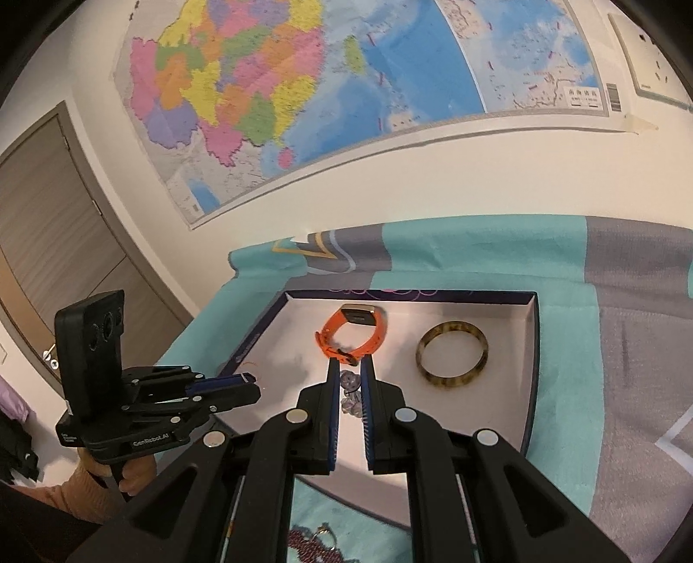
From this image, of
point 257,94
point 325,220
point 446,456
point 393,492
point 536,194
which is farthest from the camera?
point 325,220

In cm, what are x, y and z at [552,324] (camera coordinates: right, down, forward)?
(17.4, 2.1, 17.7)

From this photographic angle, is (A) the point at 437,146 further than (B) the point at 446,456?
Yes

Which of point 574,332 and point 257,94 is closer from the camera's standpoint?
point 574,332

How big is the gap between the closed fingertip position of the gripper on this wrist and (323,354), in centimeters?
15.1

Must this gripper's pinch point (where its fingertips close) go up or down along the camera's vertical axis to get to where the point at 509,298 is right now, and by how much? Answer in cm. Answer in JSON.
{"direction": "up", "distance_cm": 3.7}

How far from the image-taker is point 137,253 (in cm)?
107.7

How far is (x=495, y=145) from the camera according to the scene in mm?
202

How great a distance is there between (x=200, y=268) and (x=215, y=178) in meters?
0.517

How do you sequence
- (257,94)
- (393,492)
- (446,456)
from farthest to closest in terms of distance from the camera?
(257,94)
(393,492)
(446,456)

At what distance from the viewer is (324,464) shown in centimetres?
6.2

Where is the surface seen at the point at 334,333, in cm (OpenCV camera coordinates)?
(-1.5, 3.7, 28.8)

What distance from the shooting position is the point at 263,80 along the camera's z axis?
0.254 meters

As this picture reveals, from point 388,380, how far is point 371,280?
0.480ft

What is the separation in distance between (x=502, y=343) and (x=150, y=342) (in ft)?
5.100

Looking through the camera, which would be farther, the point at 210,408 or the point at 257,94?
the point at 257,94

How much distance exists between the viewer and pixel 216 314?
47.9cm

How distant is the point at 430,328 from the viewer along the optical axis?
0.238m

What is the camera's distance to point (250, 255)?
0.545 m

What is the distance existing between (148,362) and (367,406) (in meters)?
1.557

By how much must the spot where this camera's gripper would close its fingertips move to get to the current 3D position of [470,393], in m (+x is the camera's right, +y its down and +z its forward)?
(0.091, 0.034, 0.046)

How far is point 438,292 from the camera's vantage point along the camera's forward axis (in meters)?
0.230

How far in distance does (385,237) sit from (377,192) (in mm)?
60

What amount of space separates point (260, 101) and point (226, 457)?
1.324 ft

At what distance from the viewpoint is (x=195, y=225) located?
65.6 centimetres

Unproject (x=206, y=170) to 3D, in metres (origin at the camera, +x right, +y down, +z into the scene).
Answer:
(-0.298, -0.271, 0.453)

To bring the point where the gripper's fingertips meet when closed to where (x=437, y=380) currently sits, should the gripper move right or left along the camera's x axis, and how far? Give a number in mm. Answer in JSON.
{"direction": "right", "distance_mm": 67}
